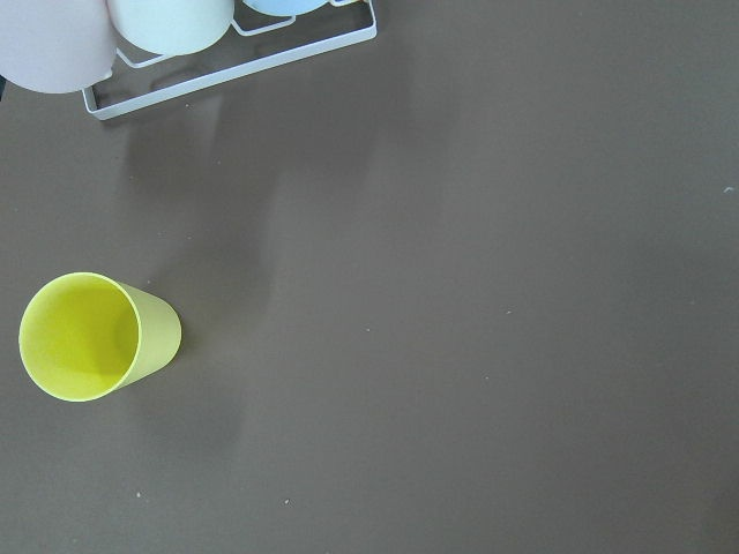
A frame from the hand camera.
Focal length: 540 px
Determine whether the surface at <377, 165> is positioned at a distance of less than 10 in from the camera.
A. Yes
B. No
B. No
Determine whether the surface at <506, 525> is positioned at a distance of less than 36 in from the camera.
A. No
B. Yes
B. Yes
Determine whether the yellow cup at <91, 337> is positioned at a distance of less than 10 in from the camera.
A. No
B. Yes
A. No
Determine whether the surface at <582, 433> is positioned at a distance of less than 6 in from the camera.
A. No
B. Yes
A. No
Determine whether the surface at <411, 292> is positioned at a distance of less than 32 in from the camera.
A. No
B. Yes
B. Yes
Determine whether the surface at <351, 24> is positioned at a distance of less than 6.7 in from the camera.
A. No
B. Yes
A. No
